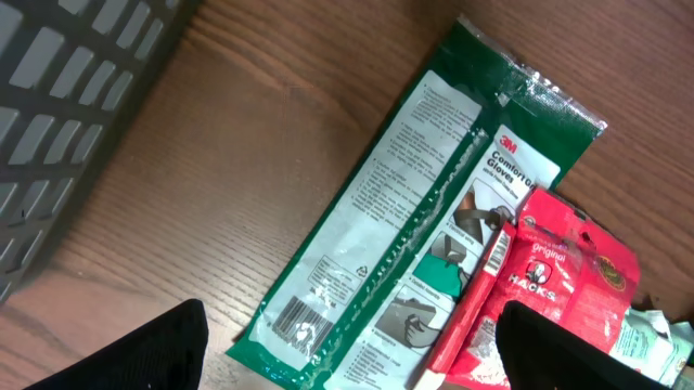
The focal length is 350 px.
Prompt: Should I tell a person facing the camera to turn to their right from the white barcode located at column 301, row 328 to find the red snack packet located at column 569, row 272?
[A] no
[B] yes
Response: A

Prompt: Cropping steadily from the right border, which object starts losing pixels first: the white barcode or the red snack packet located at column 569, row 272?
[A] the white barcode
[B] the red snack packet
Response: B

